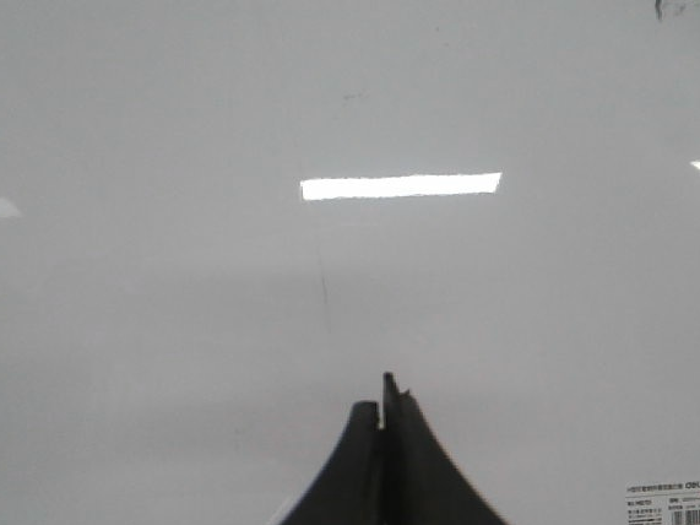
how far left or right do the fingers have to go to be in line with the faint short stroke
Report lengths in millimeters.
32 mm left
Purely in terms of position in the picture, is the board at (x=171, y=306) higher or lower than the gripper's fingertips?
higher
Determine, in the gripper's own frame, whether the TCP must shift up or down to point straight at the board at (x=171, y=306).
down
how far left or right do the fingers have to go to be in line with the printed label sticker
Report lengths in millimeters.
158 mm right
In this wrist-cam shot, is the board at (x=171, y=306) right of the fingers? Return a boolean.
false
